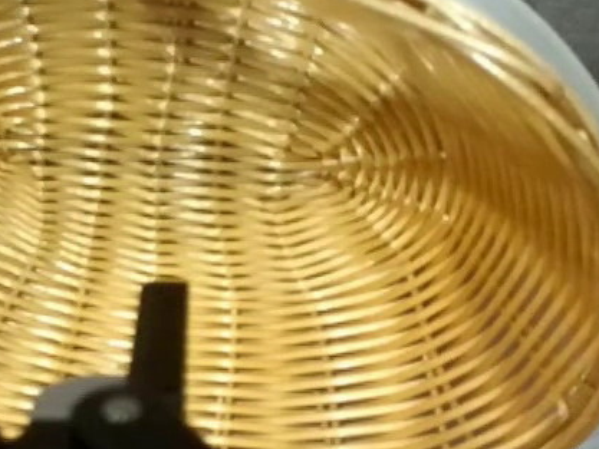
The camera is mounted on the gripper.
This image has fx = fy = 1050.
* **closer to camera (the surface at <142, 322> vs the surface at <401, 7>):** the surface at <142, 322>
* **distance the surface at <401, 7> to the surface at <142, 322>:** 8 cm
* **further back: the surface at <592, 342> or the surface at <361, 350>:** the surface at <361, 350>
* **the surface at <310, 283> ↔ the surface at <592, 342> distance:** 8 cm
